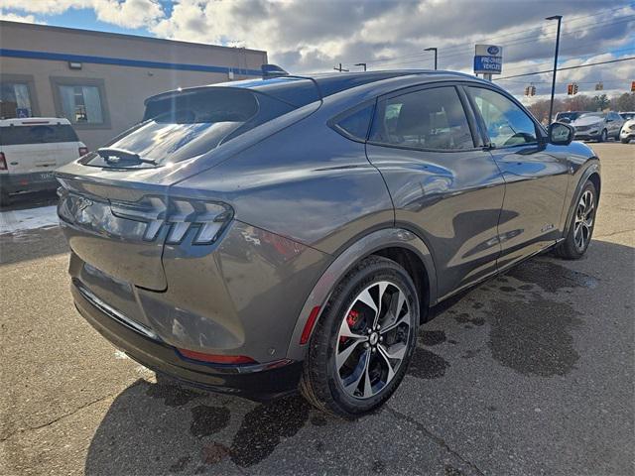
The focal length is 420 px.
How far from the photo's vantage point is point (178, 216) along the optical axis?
5.54 feet

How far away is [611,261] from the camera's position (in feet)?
14.7

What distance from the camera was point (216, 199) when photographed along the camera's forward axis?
5.41ft

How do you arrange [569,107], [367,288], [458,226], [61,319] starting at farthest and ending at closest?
[569,107]
[61,319]
[458,226]
[367,288]

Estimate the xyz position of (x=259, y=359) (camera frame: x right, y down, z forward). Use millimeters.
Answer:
(-248, 519, 1810)

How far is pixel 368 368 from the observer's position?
2.25 m

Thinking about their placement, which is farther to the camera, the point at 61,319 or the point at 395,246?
the point at 61,319

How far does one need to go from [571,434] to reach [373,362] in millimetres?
1011

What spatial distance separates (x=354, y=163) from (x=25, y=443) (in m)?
2.14

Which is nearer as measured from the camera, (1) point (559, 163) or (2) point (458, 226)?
(2) point (458, 226)

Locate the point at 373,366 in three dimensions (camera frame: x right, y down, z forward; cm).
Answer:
(31, 70, 231)

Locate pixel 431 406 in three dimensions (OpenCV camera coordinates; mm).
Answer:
(620, 918, 2314)

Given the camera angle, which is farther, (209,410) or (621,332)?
(621,332)

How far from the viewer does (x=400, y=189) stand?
2.24 m

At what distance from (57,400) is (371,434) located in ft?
5.87

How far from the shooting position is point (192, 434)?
214 centimetres

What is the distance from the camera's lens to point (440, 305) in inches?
108

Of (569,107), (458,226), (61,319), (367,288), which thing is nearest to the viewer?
(367,288)

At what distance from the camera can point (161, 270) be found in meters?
1.74

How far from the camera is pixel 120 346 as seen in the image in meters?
2.09

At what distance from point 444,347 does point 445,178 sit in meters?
1.18

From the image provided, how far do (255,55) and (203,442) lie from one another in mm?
21421

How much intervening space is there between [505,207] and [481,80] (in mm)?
985
